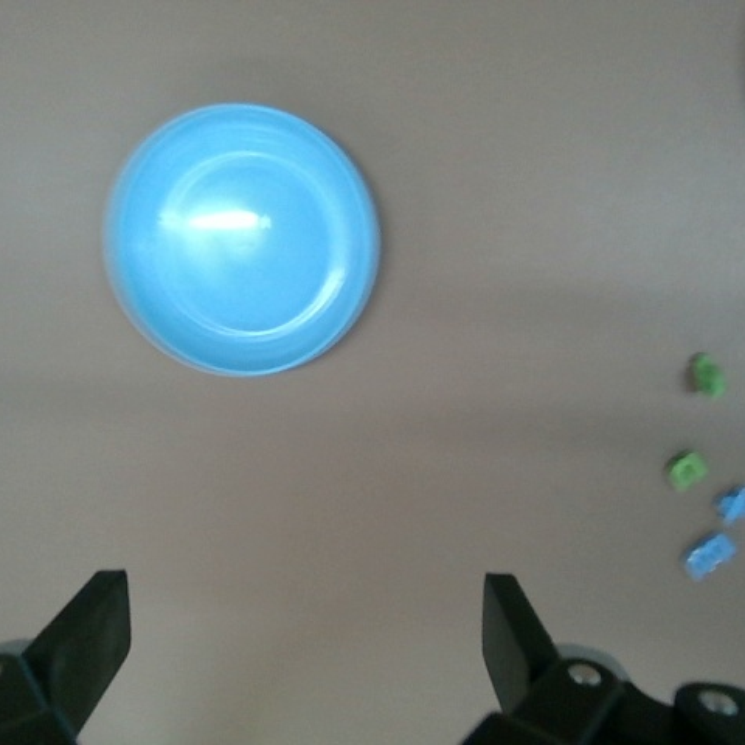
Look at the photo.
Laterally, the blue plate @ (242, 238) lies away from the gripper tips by 7 centimetres to the left.
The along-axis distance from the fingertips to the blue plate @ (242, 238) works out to 31 centimetres.
